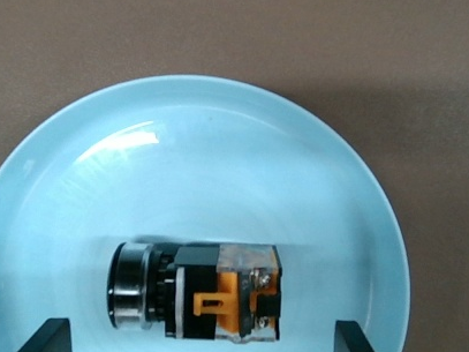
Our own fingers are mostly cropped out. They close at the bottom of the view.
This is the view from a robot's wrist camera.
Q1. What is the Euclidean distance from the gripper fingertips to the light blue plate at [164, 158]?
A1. The light blue plate at [164, 158] is 7.4 cm away.

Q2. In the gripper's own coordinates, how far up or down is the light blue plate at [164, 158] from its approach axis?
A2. In the gripper's own frame, the vertical correction needed to align with the light blue plate at [164, 158] is 6.7 cm up.

